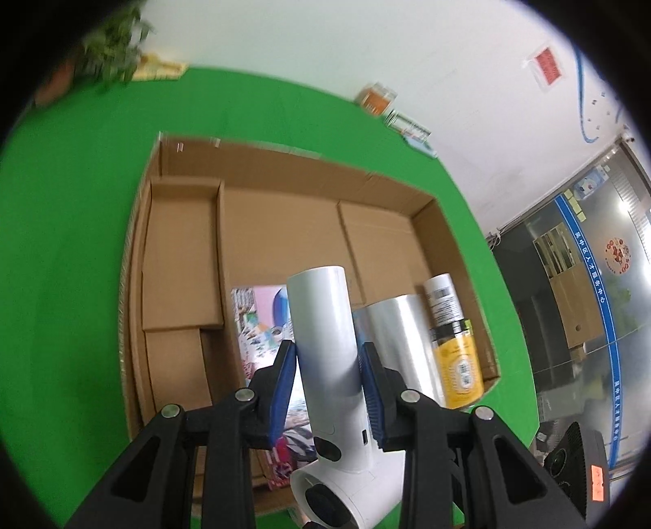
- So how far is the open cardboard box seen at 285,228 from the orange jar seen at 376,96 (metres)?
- I get 0.644 metres.
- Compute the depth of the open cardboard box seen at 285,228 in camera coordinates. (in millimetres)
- It's about 314 millimetres away.
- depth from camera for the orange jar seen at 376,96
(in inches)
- The camera is 24.8 inches from the orange jar seen at 376,96.
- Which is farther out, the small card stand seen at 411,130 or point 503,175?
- Point 503,175 sits farther back.
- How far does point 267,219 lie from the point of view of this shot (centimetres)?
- Roughly 30.6 centimetres from the viewpoint.
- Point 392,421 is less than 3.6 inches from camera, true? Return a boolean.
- True
